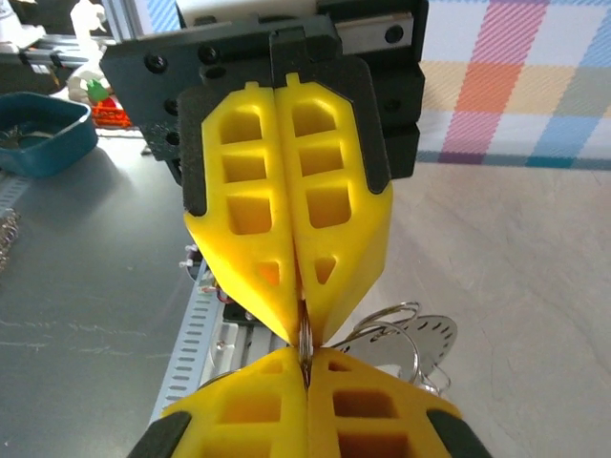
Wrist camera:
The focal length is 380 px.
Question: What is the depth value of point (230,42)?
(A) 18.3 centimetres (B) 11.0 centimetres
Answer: (B) 11.0 centimetres

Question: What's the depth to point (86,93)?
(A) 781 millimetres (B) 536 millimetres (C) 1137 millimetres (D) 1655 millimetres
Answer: (A) 781 millimetres

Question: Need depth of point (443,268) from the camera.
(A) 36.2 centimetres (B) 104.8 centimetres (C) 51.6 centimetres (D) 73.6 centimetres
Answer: (C) 51.6 centimetres

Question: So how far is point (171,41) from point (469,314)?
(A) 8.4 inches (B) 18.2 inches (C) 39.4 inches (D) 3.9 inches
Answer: (B) 18.2 inches

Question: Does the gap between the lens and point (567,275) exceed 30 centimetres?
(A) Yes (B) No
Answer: (A) Yes

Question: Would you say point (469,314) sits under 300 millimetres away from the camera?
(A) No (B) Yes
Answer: (A) No

